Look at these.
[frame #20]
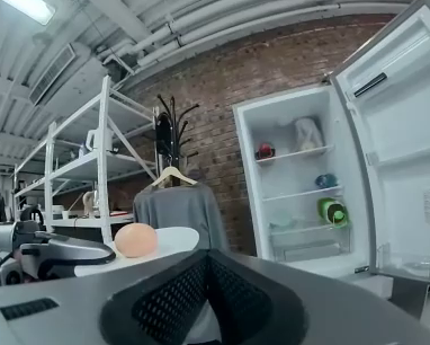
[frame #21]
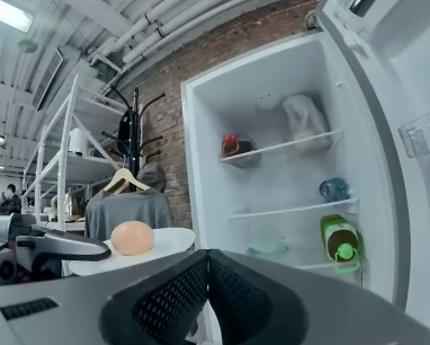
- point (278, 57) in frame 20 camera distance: 125 centimetres
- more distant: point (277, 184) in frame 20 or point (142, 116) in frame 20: point (142, 116) in frame 20
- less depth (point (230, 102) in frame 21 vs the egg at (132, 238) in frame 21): the egg at (132, 238) in frame 21
